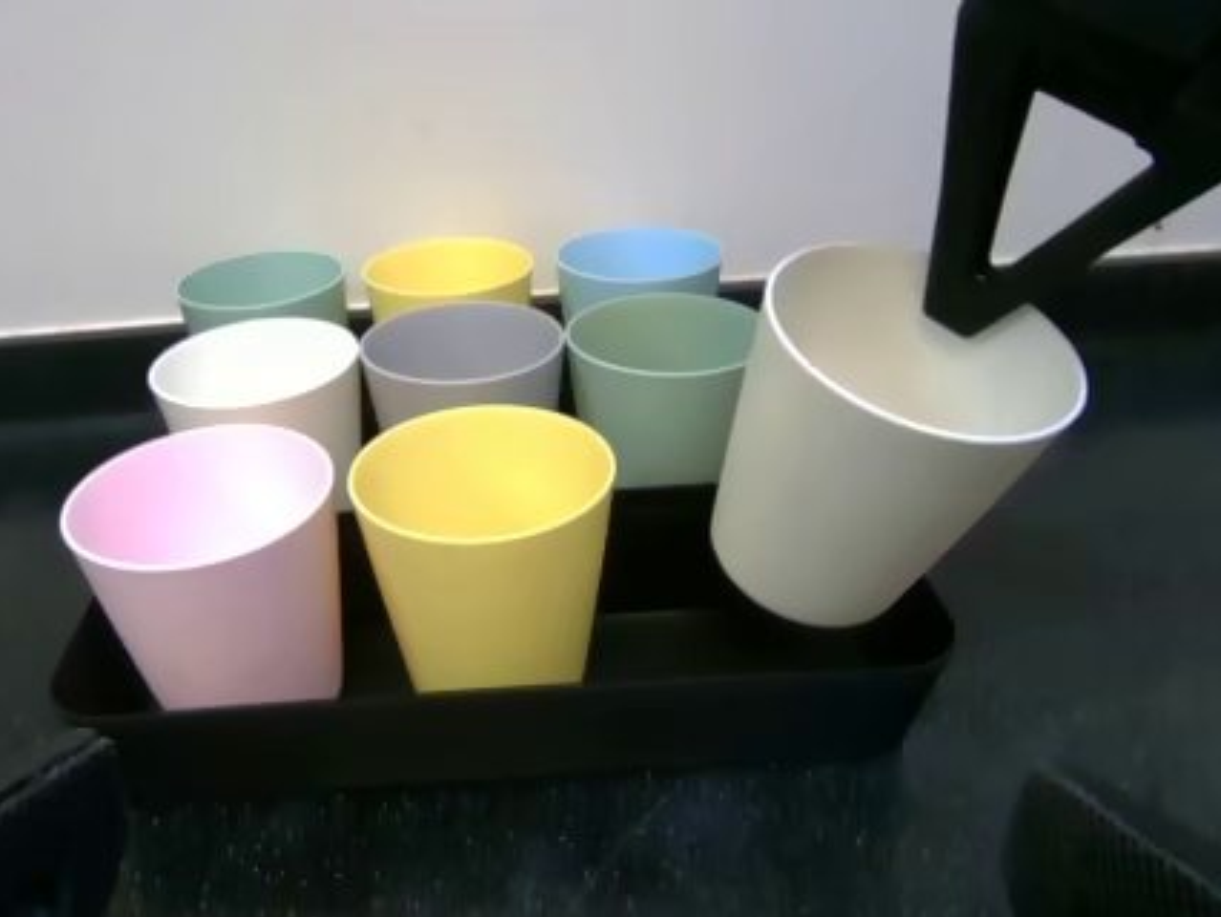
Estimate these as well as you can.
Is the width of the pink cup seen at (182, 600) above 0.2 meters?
nope
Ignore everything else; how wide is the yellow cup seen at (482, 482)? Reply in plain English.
I'd put it at 0.063 meters.
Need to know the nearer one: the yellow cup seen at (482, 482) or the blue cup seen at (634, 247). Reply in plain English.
Should be the yellow cup.
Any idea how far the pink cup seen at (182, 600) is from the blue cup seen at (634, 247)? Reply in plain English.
That's roughly 0.280 meters.
